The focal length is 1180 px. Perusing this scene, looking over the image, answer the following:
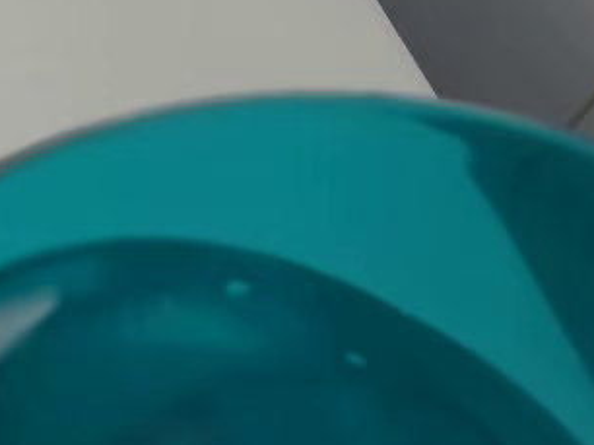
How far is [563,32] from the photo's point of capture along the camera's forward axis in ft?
1.844

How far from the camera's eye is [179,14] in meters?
0.416

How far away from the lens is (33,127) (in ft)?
1.067

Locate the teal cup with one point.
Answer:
(294, 368)

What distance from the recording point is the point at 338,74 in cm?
45.6

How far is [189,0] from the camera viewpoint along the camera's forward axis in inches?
16.79

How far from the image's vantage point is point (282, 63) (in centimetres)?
43.7

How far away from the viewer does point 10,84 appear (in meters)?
0.332

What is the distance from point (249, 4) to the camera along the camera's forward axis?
45.3cm
